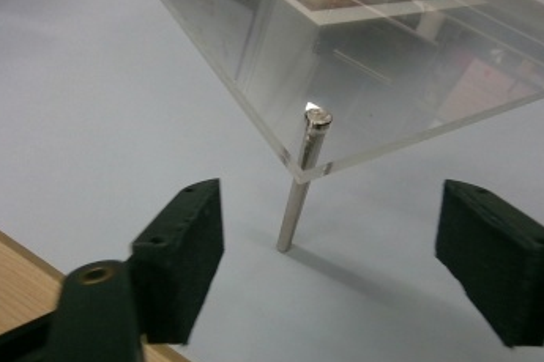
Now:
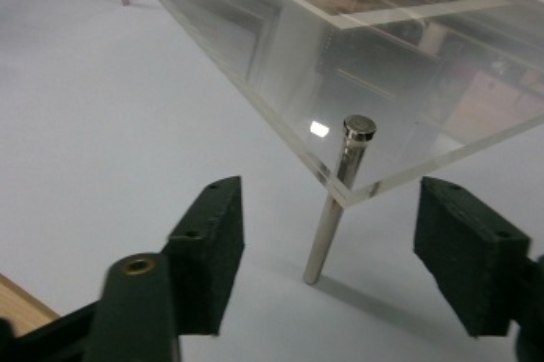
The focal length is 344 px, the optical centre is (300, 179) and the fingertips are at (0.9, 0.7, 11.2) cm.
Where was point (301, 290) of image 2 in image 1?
[274, 257]
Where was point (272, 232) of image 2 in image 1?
[250, 205]
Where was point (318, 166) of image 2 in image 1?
[281, 149]
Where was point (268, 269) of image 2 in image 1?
[242, 236]
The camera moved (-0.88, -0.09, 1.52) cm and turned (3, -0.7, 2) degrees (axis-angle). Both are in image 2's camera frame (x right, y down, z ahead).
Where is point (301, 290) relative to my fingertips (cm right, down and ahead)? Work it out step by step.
Match in image 1: (274, 257)
Lens distortion: small
Corrected for the turn = (274, 257) rotated by (-3, 0.7, -2) degrees = (281, 277)
Disparity in x = 281 − 301 = -20 px
Pixels from centre = 281 − 300 = -19 px
Depth = (focal length × move right − pixels from centre × move ahead) ÷ disparity = (344 × (-0.88) − (-19) × 1.52) ÷ (-20) = (-302.72 − (-28.88)) ÷ (-20) = -273.84 ÷ (-20) = 13.7 cm
Right of the camera = (x − centre x) × depth ÷ focal length = (301 − 300) × 13.7 ÷ 344 = 0.0 cm
Down from the camera = (y − centre y) × depth ÷ focal length = (290 − 179) × 13.7 ÷ 344 = 4.4 cm
From the fingertips = (right, down, depth) − fingertips = (0.0, 4.4, 13.7) − (0.9, 0.7, 11.2) = (-0.9, 3.7, 2.5) cm
Would the fingertips close on that exact spot? no
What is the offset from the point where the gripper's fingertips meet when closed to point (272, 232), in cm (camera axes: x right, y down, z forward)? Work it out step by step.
Match in image 1: (250, 205)
Lens distortion: small
Corrected for the turn = (250, 205) rotated by (-3, 0.7, -2) degrees = (255, 225)
Disparity in x = 255 − 272 = -17 px
Pixels from centre = 255 − 300 = -45 px
Depth = (focal length × move right − pixels from centre × move ahead) ÷ disparity = (344 × (-0.88) − (-45) × 1.52) ÷ (-17) = (-302.72 − (-68.4)) ÷ (-17) = -234.32 ÷ (-17) = 13.8 cm
Right of the camera = (x − centre x) × depth ÷ focal length = (272 − 300) × 13.8 ÷ 344 = -1.1 cm
Down from the camera = (y − centre y) × depth ÷ focal length = (232 − 179) × 13.8 ÷ 344 = 2.1 cm
From the fingertips = (right, down, depth) − fingertips = (-1.1, 2.1, 13.8) − (0.9, 0.7, 11.2) = (-2.0, 1.4, 2.6) cm
Would the fingertips close on that exact spot? no
